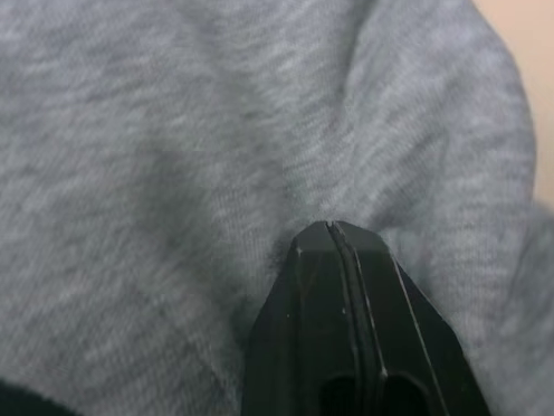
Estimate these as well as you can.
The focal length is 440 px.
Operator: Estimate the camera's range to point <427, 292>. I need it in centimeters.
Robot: 7.9 centimeters.
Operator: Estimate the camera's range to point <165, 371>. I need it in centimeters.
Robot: 6.8 centimeters.
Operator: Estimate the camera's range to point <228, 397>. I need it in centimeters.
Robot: 6.9 centimeters.
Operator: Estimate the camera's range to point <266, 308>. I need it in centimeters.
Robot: 7.0 centimeters.
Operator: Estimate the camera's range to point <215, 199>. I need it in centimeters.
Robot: 8.5 centimeters.
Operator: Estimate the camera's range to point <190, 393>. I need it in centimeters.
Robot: 6.8 centimeters.
